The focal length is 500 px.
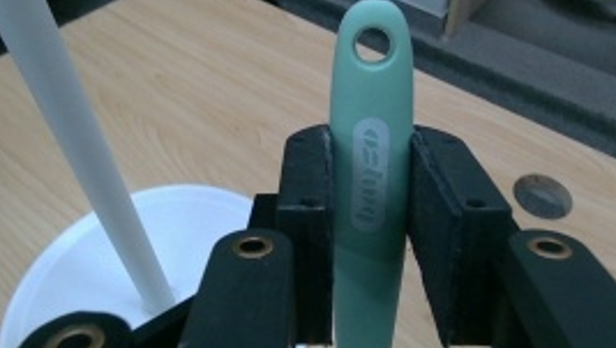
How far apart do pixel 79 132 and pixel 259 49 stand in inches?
14.43

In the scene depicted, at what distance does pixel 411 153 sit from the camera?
101 millimetres

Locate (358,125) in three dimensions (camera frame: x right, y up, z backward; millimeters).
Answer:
(10, 9, -97)

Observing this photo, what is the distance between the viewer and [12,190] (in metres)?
0.436

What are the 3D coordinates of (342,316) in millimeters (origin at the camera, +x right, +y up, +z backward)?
(9, -35, -125)

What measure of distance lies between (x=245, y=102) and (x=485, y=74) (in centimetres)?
115.4

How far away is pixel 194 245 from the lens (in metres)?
0.386

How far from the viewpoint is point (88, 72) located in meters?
0.539

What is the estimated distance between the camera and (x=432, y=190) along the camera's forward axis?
8.5 centimetres

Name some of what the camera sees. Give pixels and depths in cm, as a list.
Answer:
- handle (370, 160): 9.9 cm
- pole (47, 77): 19.4 cm

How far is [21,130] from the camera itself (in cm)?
48.3

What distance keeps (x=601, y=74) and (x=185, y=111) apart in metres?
1.394

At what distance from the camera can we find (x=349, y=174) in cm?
10.2

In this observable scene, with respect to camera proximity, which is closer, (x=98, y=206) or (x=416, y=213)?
(x=416, y=213)

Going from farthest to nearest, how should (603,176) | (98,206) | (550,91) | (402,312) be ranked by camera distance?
1. (550,91)
2. (603,176)
3. (402,312)
4. (98,206)

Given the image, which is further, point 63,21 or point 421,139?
point 63,21

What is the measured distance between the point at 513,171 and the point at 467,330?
1.294 feet

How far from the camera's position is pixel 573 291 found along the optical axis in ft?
0.198
